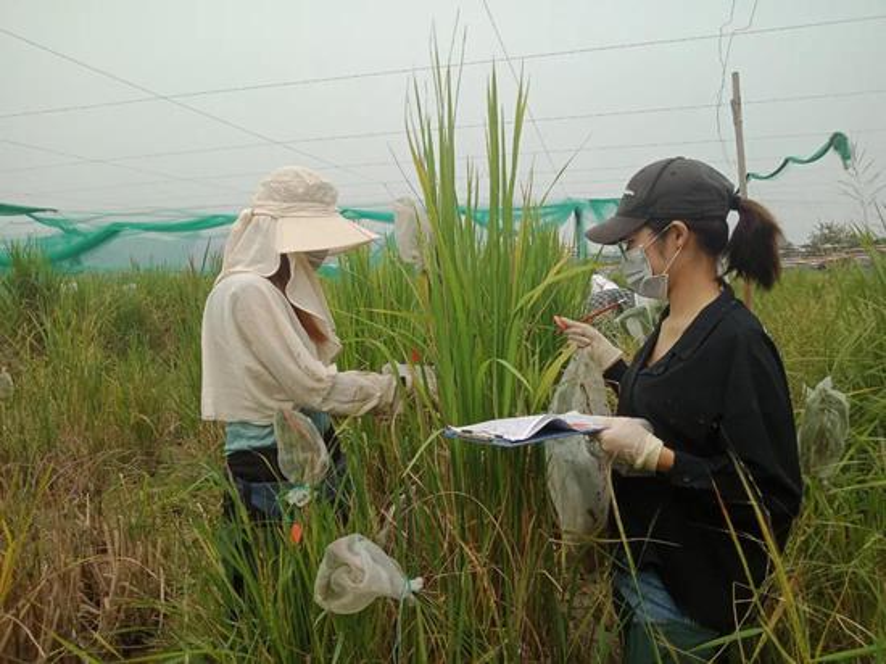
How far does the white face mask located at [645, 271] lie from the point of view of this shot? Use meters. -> ~1.8 metres
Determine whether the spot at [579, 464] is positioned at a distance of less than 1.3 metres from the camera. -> nope
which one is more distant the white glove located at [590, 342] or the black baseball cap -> the white glove
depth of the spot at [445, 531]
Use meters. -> ~1.8 metres
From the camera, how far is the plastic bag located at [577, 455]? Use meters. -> ~1.7 metres
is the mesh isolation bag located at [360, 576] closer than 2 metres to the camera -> yep
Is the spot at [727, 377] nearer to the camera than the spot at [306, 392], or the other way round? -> the spot at [727, 377]
